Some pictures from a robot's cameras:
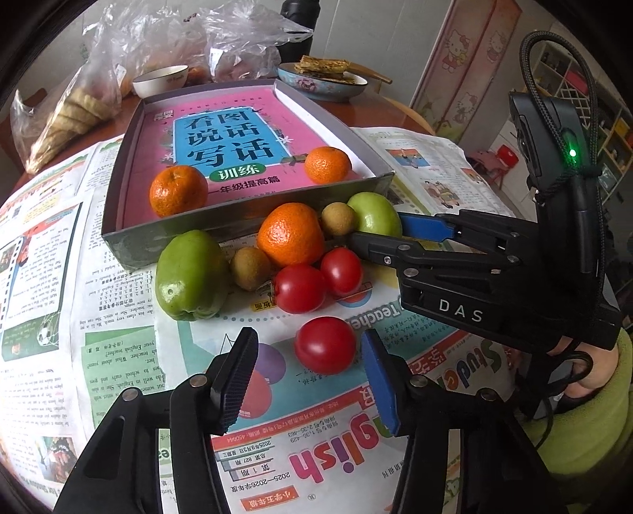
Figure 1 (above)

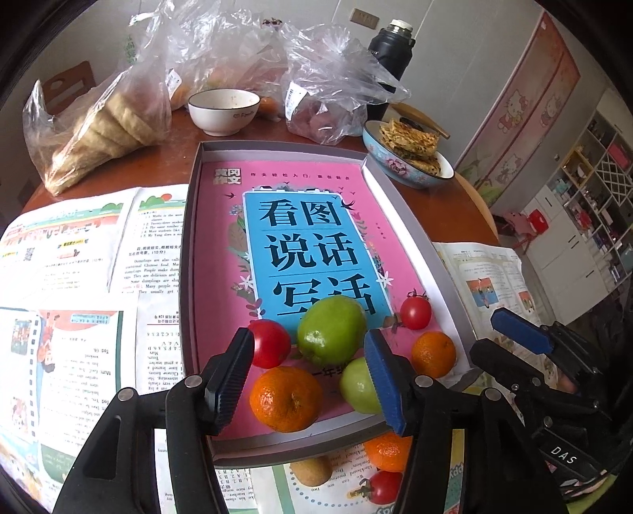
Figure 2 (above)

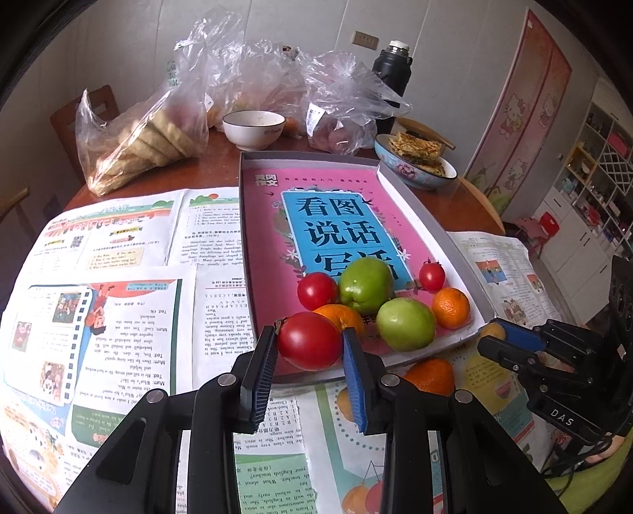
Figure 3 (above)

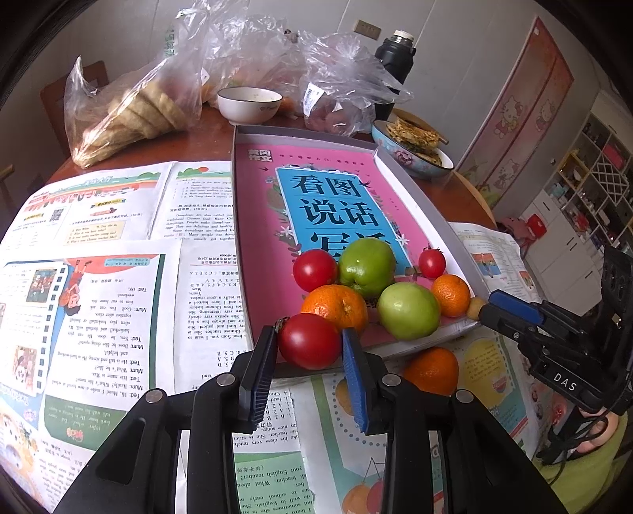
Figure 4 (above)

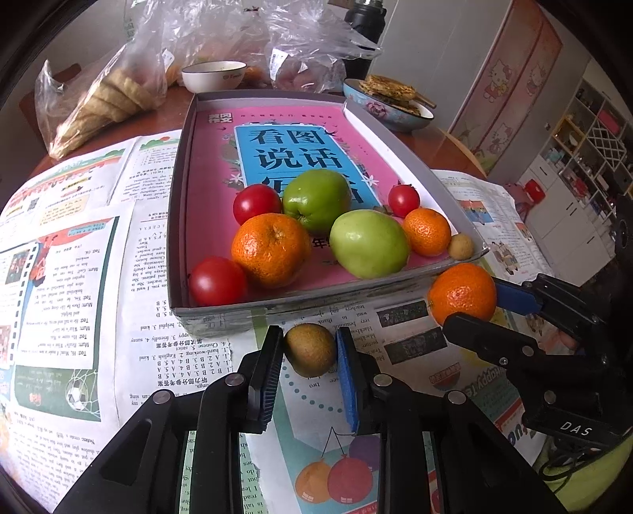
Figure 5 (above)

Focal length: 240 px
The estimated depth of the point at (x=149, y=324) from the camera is 0.121 m.
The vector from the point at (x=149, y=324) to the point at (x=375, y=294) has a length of 0.136 m.
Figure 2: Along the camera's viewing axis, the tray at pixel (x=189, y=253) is 0.176 m out.
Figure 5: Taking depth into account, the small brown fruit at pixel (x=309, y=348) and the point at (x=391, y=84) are 0.485 m apart.
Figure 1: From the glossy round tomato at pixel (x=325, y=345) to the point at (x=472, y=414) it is 0.076 m.
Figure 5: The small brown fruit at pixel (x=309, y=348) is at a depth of 0.109 m.
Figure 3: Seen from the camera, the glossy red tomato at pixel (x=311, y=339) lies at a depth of 0.107 m.
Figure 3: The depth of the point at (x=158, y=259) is 0.214 m.
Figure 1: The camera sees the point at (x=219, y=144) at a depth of 0.220 m.
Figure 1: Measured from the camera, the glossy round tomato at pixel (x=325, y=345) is 0.115 m away.
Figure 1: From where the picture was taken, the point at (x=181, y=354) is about 0.120 m away.
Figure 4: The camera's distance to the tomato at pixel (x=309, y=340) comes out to 0.107 m.
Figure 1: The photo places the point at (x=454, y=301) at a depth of 0.088 m.
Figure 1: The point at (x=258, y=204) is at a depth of 0.146 m.
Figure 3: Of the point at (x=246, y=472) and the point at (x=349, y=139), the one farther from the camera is the point at (x=349, y=139).
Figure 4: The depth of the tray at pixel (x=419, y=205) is 0.286 m.
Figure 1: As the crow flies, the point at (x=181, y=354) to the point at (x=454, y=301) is 0.142 m.
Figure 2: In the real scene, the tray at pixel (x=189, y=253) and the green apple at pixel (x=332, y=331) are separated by 0.124 m, point to point.
